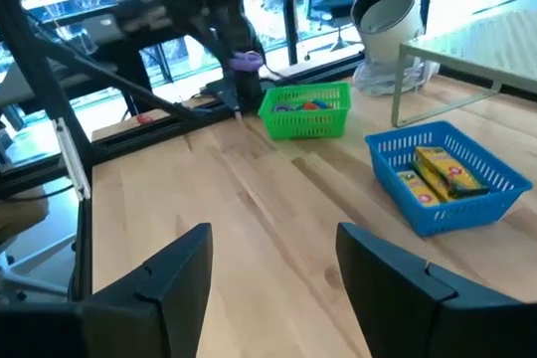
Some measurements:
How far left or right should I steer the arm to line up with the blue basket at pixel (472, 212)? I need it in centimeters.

21.7 cm to the right

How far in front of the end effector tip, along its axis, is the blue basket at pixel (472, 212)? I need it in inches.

7.9 in

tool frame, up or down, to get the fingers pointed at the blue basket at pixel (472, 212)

down

